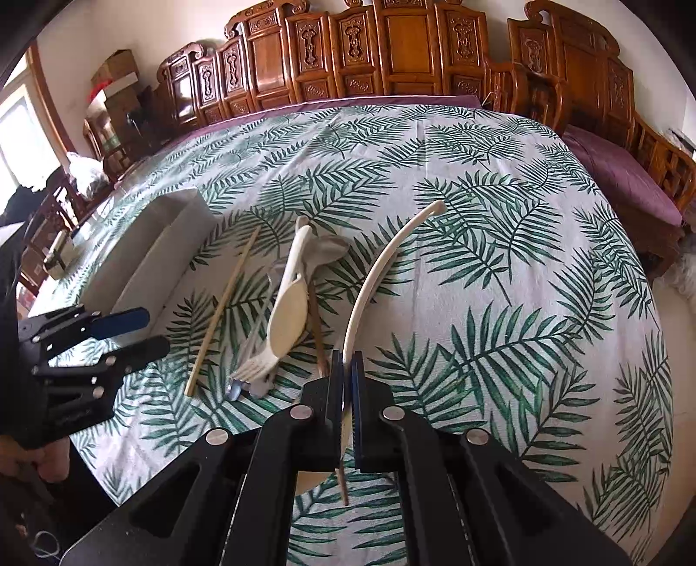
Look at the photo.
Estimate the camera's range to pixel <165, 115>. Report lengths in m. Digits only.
1.279
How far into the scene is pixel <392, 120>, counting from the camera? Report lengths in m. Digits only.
0.437
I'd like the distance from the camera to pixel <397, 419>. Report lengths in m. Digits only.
0.078
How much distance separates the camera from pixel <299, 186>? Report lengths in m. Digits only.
0.326
